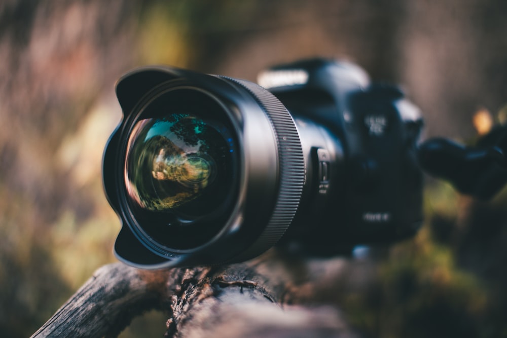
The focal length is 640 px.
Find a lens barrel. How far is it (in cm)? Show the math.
Pixel: (200, 169)
Opposite edges: (164, 67), (232, 261)
Size in the image = sqrt((232 - 164)^2 + (261 - 67)^2) = 206 px
Real size: about 10.7 cm
Depth = focal length * real size / size in the image = 640 * 10.7 / 206 = 33.2 cm
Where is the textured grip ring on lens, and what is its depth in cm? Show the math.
Pixel: (285, 170)
Opposite edges: (270, 92), (279, 238)
Size in the image = sqrt((279 - 270)^2 + (238 - 92)^2) = 146 px
Real size: about 7.6 cm
Depth = focal length * real size / size in the image = 640 * 7.6 / 146 = 33.3 cm
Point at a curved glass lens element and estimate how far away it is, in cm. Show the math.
Pixel: (181, 170)
Opposite edges: (173, 249), (187, 90)
Size in the image = sqrt((187 - 173)^2 + (249 - 90)^2) = 160 px
Real size: about 8.3 cm
Depth = focal length * real size / size in the image = 640 * 8.3 / 160 = 33.2 cm
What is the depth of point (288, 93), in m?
0.454
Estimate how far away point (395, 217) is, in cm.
44.8
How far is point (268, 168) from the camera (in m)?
0.313
